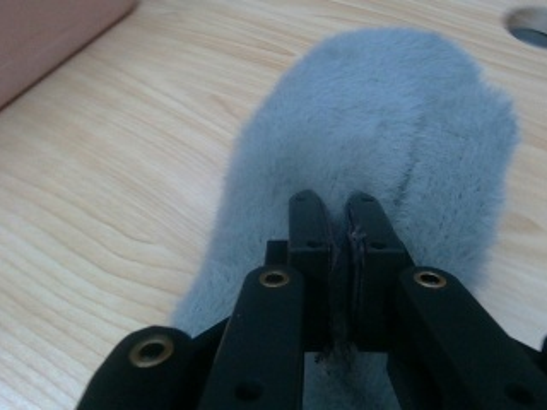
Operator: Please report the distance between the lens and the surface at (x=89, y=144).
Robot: 0.219 metres
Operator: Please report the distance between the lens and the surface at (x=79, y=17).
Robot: 0.253 metres
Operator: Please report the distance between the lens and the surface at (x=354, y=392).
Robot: 0.081 metres
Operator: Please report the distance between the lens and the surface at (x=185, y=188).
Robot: 0.198 metres
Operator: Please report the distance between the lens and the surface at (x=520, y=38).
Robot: 0.247 metres
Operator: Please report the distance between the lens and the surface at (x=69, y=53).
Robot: 0.259 metres
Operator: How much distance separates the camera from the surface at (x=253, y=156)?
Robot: 0.120 metres
